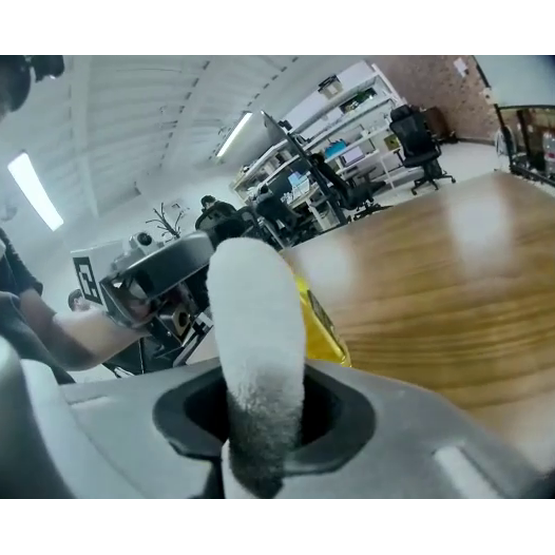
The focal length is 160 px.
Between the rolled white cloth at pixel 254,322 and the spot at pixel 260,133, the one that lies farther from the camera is the spot at pixel 260,133.
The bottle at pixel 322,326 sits 0.5ft from the camera.
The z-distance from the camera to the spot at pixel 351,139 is 9.4ft.
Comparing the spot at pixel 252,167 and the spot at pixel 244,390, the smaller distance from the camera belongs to the spot at pixel 244,390.
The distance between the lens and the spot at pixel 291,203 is 8.0ft.
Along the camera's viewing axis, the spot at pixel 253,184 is 12.4ft out.
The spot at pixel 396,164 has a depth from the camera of 9.2ft.
